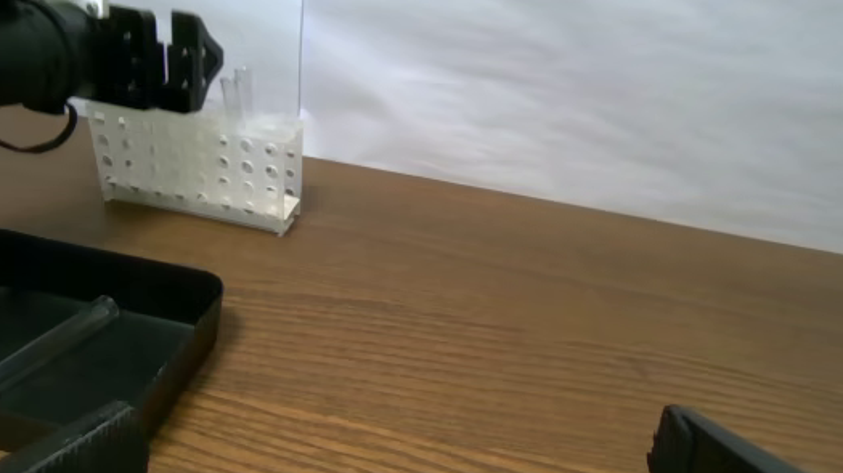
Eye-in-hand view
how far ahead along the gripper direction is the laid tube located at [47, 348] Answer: about 191 millimeters
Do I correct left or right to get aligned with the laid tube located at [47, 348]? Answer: left
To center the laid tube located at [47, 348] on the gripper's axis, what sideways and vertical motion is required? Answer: 225 millimeters left and 124 millimeters down
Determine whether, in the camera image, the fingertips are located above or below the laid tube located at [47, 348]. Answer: below
